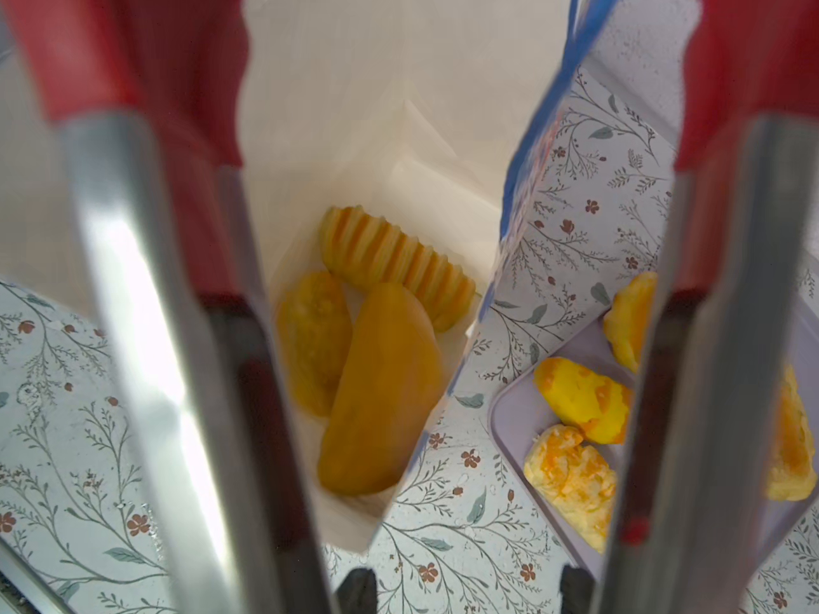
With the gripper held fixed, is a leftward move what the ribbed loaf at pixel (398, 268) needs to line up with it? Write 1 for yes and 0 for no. 0
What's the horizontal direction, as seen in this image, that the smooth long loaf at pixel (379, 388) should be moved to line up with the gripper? right
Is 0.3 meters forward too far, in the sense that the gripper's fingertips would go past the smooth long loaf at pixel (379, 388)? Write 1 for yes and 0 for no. 1
